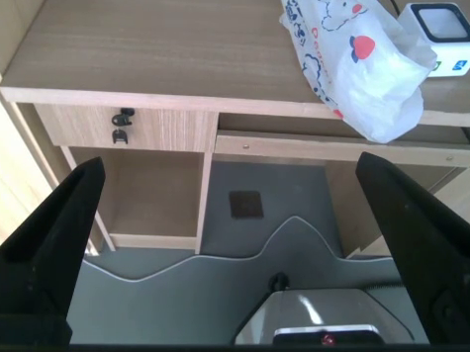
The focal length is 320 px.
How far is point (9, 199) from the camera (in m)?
0.68
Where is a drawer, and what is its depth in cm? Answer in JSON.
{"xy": [164, 130], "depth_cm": 51.7}
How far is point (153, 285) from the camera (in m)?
0.96
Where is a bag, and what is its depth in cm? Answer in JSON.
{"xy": [367, 61], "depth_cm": 35.3}
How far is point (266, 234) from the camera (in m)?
1.06
